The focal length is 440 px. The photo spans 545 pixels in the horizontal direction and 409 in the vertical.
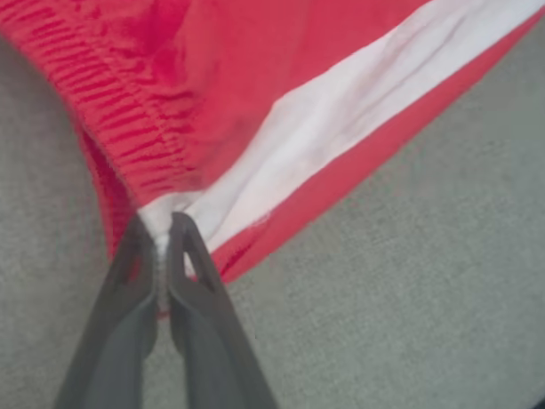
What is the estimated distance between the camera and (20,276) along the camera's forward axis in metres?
0.11

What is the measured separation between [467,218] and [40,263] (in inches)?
6.18

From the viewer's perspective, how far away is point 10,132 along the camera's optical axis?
11.8 cm

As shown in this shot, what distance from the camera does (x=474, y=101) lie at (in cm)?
20.9

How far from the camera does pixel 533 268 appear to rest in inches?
7.85

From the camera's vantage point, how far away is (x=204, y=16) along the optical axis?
0.410ft

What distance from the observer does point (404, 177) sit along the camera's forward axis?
18.1 cm

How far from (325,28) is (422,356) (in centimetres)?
11.6

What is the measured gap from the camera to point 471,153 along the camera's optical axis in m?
0.20

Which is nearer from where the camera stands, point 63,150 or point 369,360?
point 63,150

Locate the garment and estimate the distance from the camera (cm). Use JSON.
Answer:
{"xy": [224, 32], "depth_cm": 12.8}

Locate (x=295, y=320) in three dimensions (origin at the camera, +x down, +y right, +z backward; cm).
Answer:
(3.6, 0.6, -14.7)

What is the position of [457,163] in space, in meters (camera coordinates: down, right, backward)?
(-0.017, 0.071, -0.195)

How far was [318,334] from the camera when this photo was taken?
5.92 inches

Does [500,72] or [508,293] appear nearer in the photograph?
[508,293]

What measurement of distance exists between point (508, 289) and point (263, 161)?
0.11 metres

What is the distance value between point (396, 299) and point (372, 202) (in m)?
0.03

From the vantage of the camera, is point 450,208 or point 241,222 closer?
point 241,222
